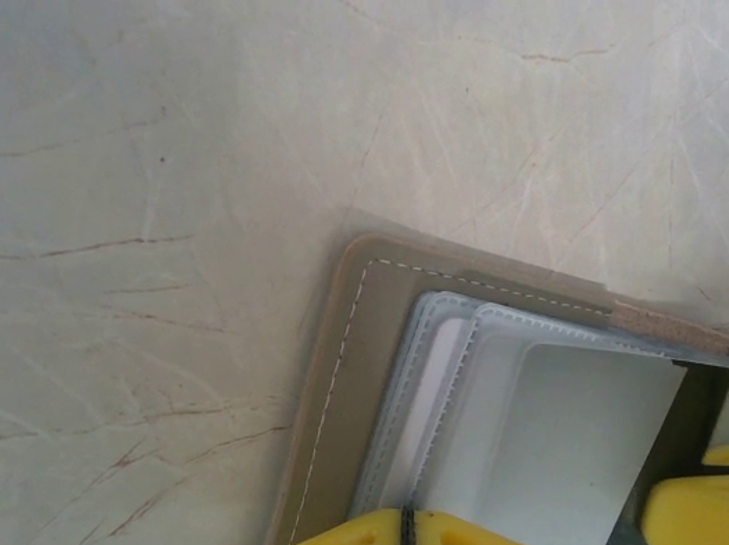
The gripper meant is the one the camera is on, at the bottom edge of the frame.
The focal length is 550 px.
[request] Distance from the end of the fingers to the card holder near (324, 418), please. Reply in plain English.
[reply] Distance from the fingertips to the card holder near (324, 418): 0.026 metres.
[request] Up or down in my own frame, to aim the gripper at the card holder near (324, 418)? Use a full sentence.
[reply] Go up.
